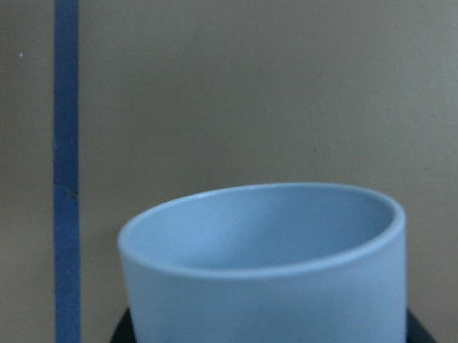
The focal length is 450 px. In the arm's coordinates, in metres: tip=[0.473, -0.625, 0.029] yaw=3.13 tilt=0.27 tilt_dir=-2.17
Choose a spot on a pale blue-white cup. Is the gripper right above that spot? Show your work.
Pale blue-white cup: pixel (265, 288)
Where the gripper would land: (264, 321)
Gap right in the picture ≈ -0.008 m
Gap up in the picture ≈ 0.019 m
Picture right, in the arm's axes = (cos(yaw), sin(yaw)) = (cos(3.13), sin(3.13)) = (-1.000, 0.012)
Picture up, in the arm's axes = (-sin(yaw), cos(yaw)) = (-0.012, -1.000)
Move = gap right × picture right + gap up × picture up = -0.008 × (-1.000, 0.012) + 0.019 × (-0.012, -1.000) = (0.008, -0.019) m
New position = tip + move = (0.473, -0.625) + (0.008, -0.019) = (0.481, -0.644) m
Distance to move = √(0.008² + (-0.019)²) = 0.021 m
Lined up (within 0.02 m)? 0.021 ≥ 0.02, so no
